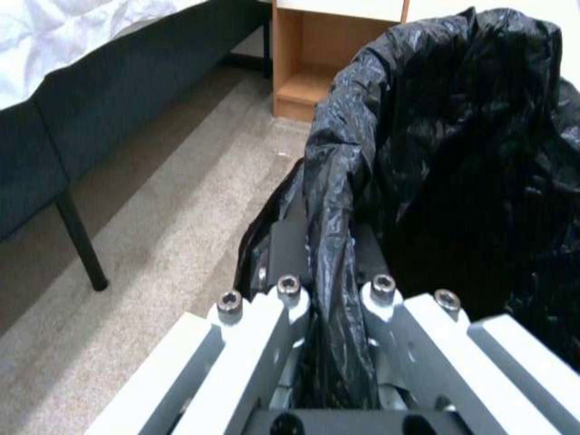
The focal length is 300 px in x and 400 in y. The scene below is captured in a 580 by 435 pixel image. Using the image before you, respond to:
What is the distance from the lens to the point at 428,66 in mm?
156

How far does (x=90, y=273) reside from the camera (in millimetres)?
576

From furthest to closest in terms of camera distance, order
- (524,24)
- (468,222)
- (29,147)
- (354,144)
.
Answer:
1. (29,147)
2. (468,222)
3. (524,24)
4. (354,144)

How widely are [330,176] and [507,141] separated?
0.453 feet

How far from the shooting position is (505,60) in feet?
0.514

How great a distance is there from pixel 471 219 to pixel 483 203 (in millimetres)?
12

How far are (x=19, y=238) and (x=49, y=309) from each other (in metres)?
0.219

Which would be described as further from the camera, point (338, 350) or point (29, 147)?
point (29, 147)

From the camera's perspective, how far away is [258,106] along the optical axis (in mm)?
1126

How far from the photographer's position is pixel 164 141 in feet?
3.139

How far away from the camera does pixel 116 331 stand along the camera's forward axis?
1.769ft

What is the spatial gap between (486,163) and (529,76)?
0.145 feet

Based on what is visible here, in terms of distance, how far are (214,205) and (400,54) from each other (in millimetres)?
666

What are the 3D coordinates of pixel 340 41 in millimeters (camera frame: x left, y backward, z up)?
(-201, -1166, 521)

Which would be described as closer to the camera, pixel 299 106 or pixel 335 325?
pixel 335 325

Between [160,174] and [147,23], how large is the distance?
0.362m

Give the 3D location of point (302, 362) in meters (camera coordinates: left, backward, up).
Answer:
(-0.004, -0.095, -0.035)

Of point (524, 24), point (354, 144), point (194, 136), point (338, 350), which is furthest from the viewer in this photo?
point (194, 136)

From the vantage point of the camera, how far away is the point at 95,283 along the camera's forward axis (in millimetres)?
587

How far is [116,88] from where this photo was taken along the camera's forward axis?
528mm

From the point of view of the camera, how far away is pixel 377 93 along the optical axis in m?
0.136

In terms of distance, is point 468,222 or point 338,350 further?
point 468,222

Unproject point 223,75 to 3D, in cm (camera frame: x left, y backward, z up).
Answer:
(29.8, -132.5, 47.9)
